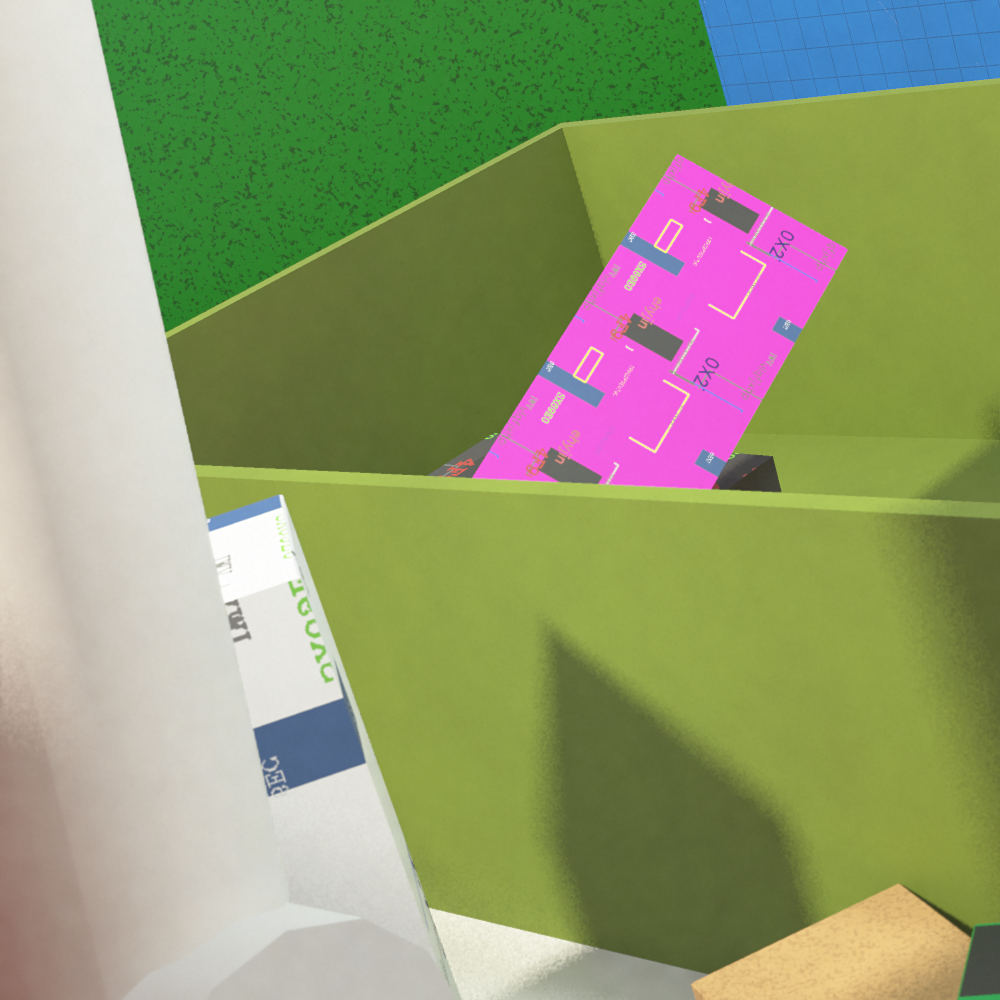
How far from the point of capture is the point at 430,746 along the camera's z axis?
0.820 metres

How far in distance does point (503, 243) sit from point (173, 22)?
3.296 m

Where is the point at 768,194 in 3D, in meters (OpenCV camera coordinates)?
(0.126, -0.144, 1.136)

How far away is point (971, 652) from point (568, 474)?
242 mm

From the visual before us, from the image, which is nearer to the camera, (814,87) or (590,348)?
(590,348)

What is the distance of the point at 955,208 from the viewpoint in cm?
106.6

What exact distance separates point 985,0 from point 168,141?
122.41 inches

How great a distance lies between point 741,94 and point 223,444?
722 mm

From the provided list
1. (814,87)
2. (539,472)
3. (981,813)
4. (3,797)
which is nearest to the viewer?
(3,797)

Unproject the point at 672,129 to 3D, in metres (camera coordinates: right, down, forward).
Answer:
(0.083, -0.178, 1.158)

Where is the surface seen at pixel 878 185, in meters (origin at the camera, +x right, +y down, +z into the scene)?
(0.171, -0.142, 1.089)

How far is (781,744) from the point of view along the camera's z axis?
2.290ft

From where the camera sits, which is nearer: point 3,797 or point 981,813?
point 3,797

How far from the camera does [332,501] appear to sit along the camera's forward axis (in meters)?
0.794

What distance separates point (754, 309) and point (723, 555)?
0.756 ft

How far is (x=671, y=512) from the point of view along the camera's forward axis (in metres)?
0.685

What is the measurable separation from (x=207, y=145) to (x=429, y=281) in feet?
11.010

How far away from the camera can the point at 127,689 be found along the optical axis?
0.473 meters

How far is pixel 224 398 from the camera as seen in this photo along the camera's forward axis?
1.067 metres

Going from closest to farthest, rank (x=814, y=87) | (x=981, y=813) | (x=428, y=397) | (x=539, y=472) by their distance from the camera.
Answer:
1. (x=981, y=813)
2. (x=539, y=472)
3. (x=428, y=397)
4. (x=814, y=87)

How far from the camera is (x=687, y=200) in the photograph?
90.6 cm

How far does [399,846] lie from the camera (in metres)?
0.680
